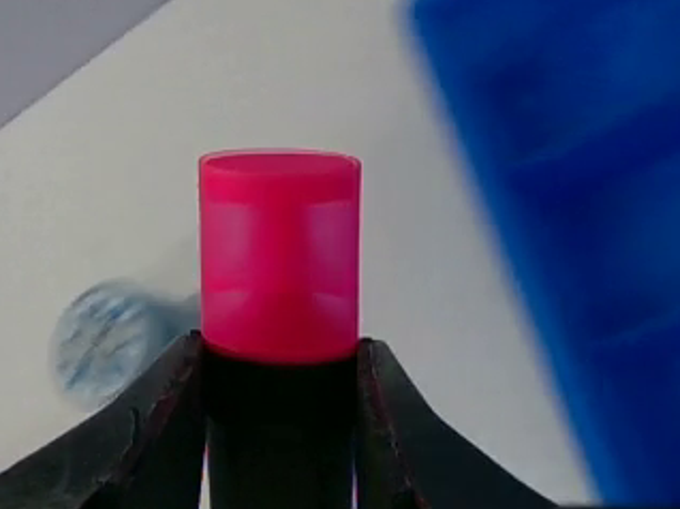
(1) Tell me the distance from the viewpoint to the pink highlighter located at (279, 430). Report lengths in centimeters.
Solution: About 13.7 centimeters
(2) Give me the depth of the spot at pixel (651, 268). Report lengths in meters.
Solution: About 0.366 meters
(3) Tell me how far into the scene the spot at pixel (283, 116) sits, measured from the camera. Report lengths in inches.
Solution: About 19.4 inches
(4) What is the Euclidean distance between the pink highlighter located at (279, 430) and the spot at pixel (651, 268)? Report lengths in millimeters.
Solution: About 272 millimeters
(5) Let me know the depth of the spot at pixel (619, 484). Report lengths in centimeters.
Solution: About 28.2 centimeters
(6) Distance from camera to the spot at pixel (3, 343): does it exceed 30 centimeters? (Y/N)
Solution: Y
